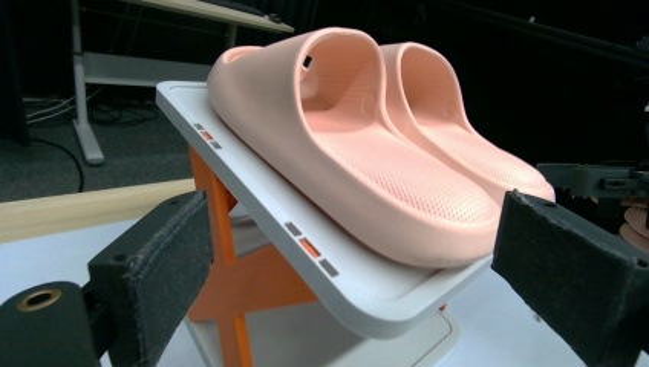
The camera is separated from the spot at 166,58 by 190.0 cm.
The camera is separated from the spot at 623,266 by 6.1 cm.
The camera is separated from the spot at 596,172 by 26.9 cm.
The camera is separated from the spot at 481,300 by 42.1 cm.
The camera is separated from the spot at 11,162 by 135.7 cm.
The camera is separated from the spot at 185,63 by 185.8 cm.
